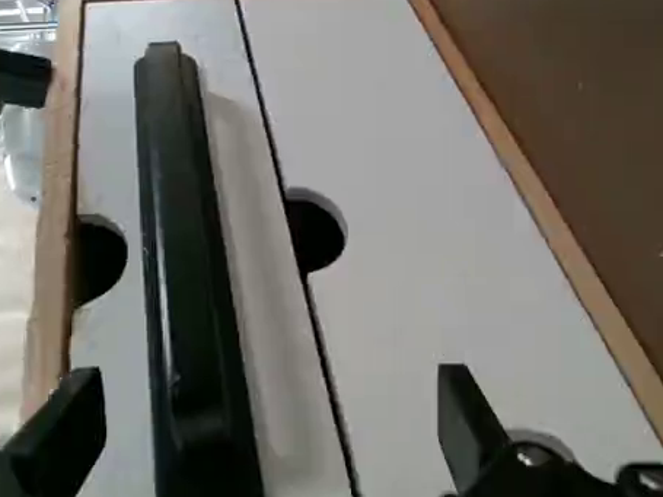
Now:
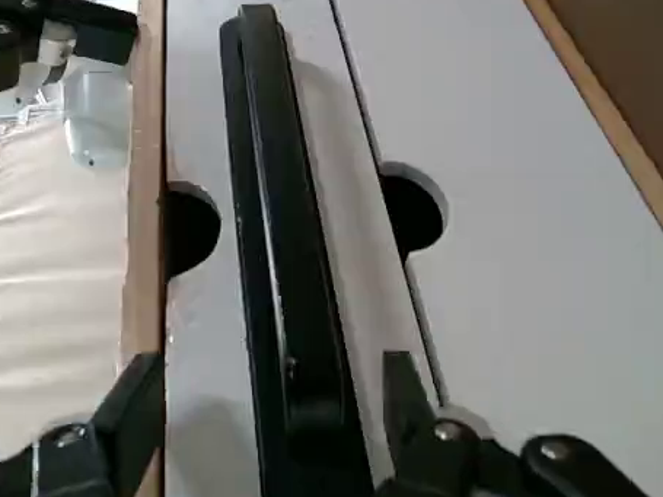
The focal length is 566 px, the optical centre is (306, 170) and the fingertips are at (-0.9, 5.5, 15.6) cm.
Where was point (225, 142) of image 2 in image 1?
[135, 173]
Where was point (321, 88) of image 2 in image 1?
[231, 119]
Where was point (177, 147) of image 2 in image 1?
[87, 181]
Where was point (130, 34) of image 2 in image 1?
[44, 77]
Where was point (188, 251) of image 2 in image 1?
[96, 280]
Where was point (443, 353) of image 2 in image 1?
[337, 364]
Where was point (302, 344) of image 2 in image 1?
[188, 361]
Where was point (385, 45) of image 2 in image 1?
[294, 77]
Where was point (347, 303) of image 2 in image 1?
[247, 323]
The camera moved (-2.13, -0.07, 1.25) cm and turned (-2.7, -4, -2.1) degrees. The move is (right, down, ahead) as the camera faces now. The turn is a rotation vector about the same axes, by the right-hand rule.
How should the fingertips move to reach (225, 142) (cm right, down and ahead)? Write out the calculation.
In image 1: (135, 173)
Lens distortion: small
Corrected for the turn = (135, 173) rotated by (2.7, 4, 2.1) degrees = (178, 141)
Parallax in x = 178 − 225 = -47 px
Pixels from centre = 178 − 306 = -128 px
Depth = (focal length × move right − pixels from centre × move ahead) / parallax = (566 × (-2.13) − (-128) × 1.25) / (-47) = (-1205.58 − (-160)) / (-47) = -1045.58 / (-47) = 22.2 cm
Right of the camera = (x − centre x) × depth / focal length = (225 − 306) × 22.2 / 566 = -3.2 cm
Down from the camera = (y − centre y) × depth / focal length = (142 − 170) × 22.2 / 566 = -1.1 cm
Offset = (right, down, depth) − fingertips = (-3.2, -1.1, 22.2) − (-0.9, 5.5, 15.6) = (-2.3, -6.6, 6.6) cm
If I closed now, would that point be between the fingertips? no
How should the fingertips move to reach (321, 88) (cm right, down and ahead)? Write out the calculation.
In image 1: (231, 119)
Lens distortion: small
Corrected for the turn = (231, 119) rotated by (2.7, 4, 2.1) degrees = (273, 90)
Parallax in x = 273 − 321 = -48 px
Pixels from centre = 273 − 306 = -33 px
Depth = (focal length × move right − pixels from centre × move ahead) / parallax = (566 × (-2.13) − (-33) × 1.25) / (-48) = (-1205.58 − (-41.25)) / (-48) = -1164.33 / (-48) = 24.3 cm
Right of the camera = (x − centre x) × depth / focal length = (321 − 306) × 24.3 / 566 = 0.6 cm
Down from the camera = (y − centre y) × depth / focal length = (88 − 170) × 24.3 / 566 = -3.5 cm
Offset = (right, down, depth) − fingertips = (0.6, -3.5, 24.3) − (-0.9, 5.5, 15.6) = (1.5, -9.0, 8.7) cm
If I closed now, would that point be between the fingertips? no
